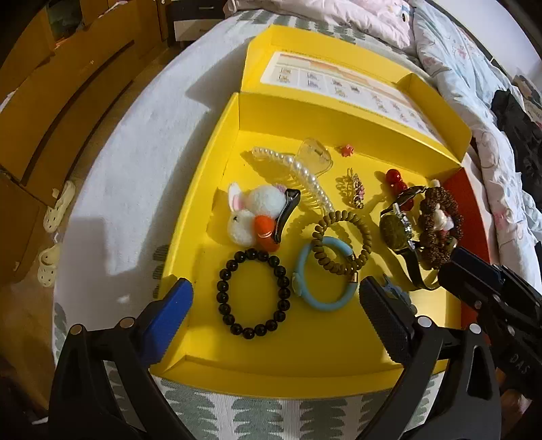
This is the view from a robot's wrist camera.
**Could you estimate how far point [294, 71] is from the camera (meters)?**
about 0.232 meters

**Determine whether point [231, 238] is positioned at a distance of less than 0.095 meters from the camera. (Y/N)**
N

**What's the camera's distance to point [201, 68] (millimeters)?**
about 261 millimeters

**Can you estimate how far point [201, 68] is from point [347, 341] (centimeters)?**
about 40.9 centimeters

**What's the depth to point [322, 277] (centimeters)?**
about 17.0 centimeters

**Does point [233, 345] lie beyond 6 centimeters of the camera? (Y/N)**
Y

